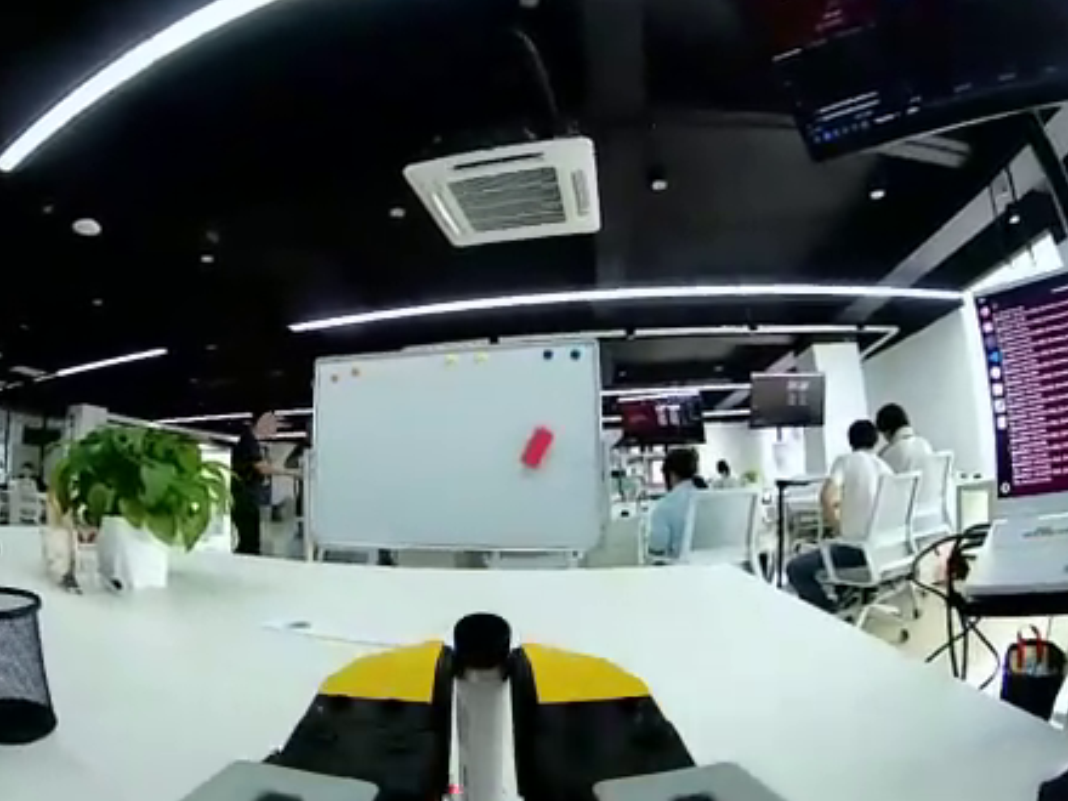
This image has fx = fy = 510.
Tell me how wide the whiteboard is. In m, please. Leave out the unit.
0.58
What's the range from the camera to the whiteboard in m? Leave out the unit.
1.52
